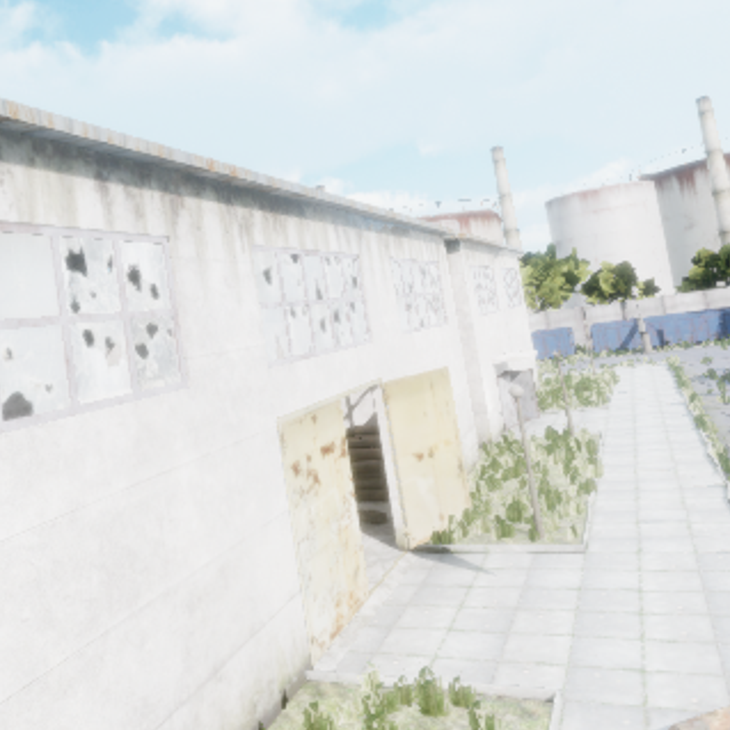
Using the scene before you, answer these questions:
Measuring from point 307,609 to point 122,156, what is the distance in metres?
7.82

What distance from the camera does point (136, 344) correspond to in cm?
3048

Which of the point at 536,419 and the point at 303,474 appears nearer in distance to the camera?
the point at 303,474

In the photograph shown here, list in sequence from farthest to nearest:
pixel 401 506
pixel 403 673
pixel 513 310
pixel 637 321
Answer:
pixel 637 321, pixel 513 310, pixel 401 506, pixel 403 673

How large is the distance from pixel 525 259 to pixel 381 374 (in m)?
56.0

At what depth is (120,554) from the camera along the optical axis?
8192mm

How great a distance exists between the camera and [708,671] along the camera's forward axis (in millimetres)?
11494

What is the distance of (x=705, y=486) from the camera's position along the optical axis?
20.6m

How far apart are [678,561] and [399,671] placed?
6521 millimetres

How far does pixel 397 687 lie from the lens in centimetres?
1120

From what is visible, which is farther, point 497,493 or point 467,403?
point 467,403

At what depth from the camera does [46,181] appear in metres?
7.50

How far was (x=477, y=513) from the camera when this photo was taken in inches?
772

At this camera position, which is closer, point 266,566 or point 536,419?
point 266,566

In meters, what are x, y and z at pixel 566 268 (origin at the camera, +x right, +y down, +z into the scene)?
(18.36, -9.39, 71.08)

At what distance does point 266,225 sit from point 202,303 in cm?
286

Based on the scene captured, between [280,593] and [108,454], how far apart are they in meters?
4.59

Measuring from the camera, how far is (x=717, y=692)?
1095cm

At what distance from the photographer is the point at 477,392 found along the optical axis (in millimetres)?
29022

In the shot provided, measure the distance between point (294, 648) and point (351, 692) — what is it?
1.40 metres

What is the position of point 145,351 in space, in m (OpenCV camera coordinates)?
(-9.42, -0.64, 30.37)

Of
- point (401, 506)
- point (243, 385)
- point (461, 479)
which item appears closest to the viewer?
point (243, 385)

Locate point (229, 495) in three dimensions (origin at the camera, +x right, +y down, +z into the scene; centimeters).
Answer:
(-197, 181, 1057)
